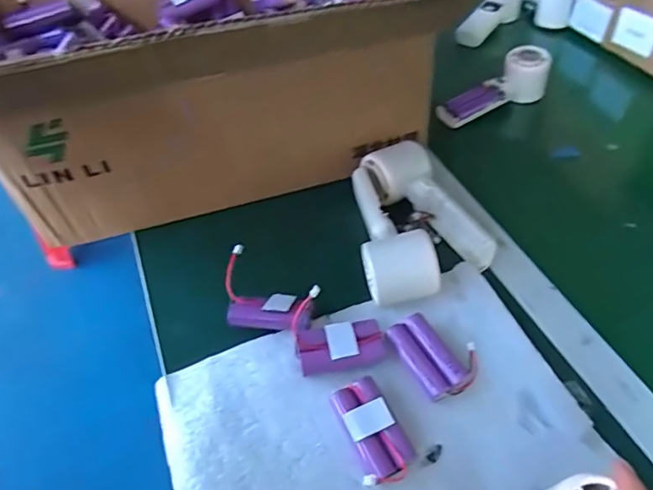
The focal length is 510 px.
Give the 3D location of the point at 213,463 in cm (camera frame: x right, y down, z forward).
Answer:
(-7.7, 14.9, 35.8)

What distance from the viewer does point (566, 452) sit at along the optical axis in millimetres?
346

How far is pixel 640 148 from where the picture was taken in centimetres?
75.2

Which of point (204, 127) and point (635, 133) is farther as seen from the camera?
point (635, 133)

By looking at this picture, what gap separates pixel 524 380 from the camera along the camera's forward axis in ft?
1.263

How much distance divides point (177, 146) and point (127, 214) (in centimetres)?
8.9

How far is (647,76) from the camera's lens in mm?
720

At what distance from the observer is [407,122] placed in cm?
53.5

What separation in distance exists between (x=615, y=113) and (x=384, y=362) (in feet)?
2.064

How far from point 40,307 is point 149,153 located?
48.55 inches

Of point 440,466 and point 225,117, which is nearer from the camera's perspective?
point 440,466

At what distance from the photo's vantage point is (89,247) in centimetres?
147.9

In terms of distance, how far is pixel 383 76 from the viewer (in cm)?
48.0

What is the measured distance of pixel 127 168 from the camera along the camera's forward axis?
0.467 m

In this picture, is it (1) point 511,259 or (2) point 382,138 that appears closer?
(1) point 511,259

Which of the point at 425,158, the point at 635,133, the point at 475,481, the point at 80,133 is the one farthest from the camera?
the point at 635,133

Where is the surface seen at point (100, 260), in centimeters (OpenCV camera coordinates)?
(-62.2, 4.3, 148.6)

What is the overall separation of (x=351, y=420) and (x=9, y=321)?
1451mm

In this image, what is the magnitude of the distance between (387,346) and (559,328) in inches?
6.09

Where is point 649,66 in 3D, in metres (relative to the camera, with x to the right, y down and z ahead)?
(0.463, -0.257, 0.705)

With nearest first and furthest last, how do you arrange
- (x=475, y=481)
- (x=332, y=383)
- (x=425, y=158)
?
(x=475, y=481), (x=332, y=383), (x=425, y=158)

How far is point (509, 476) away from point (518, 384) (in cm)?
7.0

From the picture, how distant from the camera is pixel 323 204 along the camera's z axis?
0.554 meters
